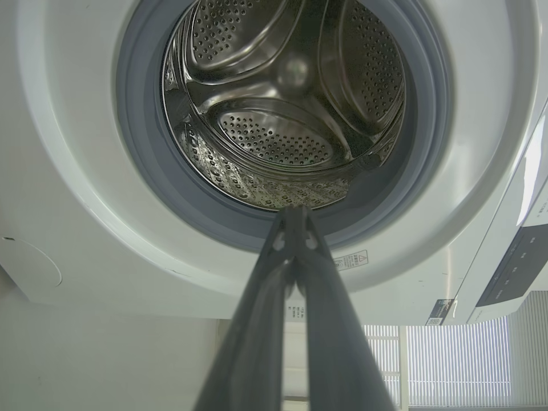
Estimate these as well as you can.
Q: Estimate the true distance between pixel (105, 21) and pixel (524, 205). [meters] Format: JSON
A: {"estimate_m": 0.472}
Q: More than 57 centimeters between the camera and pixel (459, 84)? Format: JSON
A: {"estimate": false}
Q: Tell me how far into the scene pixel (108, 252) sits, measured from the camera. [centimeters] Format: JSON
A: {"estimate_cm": 40.4}
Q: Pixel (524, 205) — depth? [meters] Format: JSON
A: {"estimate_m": 0.292}
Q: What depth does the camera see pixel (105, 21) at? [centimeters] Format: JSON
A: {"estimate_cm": 25.9}
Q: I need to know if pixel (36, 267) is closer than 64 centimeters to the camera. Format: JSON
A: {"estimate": true}
